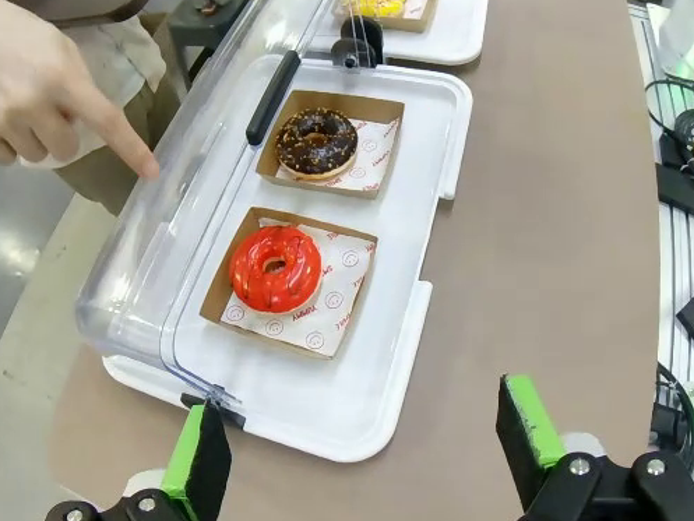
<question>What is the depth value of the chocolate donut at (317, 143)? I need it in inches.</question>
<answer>about 21.8in</answer>
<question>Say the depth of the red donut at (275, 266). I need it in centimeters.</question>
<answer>about 50.4cm</answer>
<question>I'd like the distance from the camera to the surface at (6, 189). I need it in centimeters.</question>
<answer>about 179.3cm</answer>
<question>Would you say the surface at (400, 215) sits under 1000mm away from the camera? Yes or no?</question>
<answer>yes</answer>
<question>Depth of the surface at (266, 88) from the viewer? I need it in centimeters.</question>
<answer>about 37.3cm</answer>
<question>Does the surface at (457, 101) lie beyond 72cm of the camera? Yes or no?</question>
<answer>no</answer>
